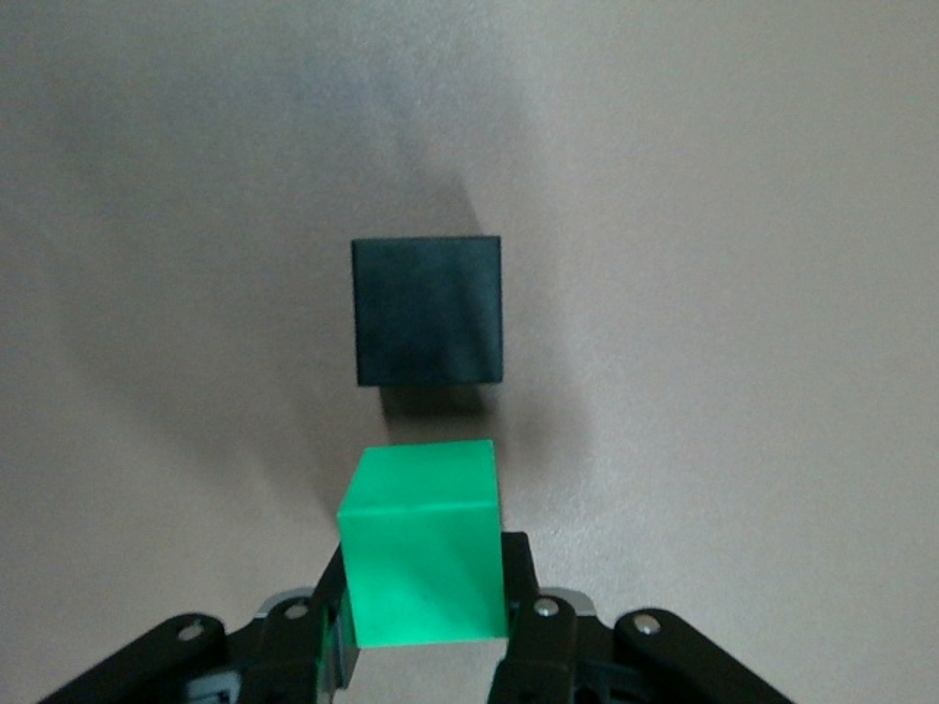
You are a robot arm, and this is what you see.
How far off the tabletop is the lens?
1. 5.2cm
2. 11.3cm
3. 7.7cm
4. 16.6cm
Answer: 4
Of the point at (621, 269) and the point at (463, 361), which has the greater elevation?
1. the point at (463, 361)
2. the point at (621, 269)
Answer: 1
